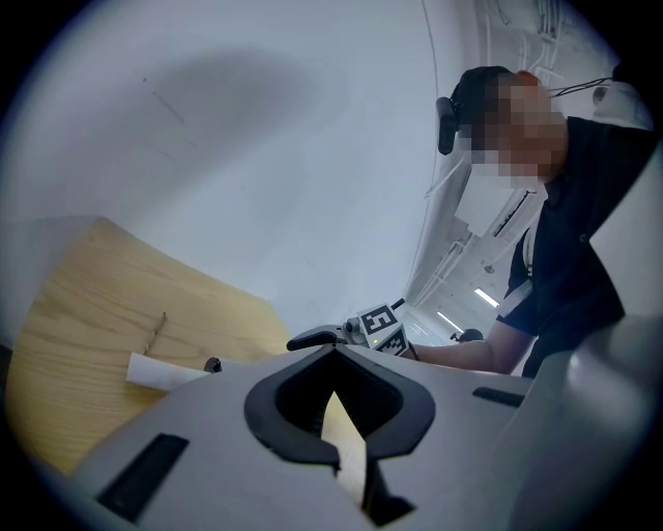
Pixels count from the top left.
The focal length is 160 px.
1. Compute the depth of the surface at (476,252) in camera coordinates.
Close to 2622 millimeters.
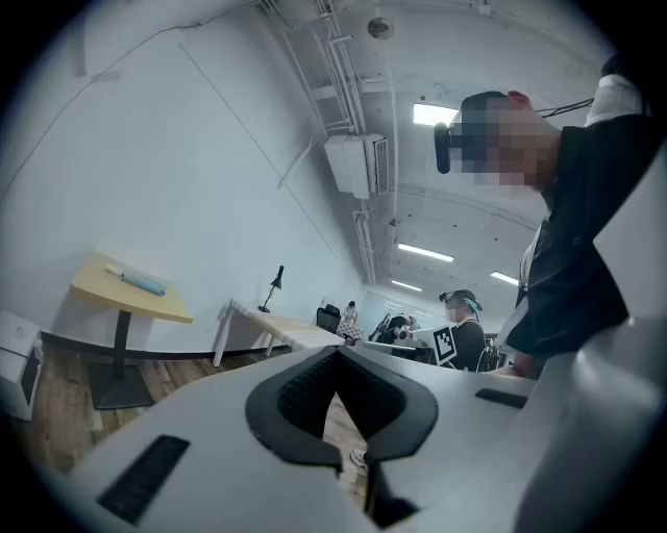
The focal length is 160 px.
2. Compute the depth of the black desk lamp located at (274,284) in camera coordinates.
Close to 1565 millimeters.
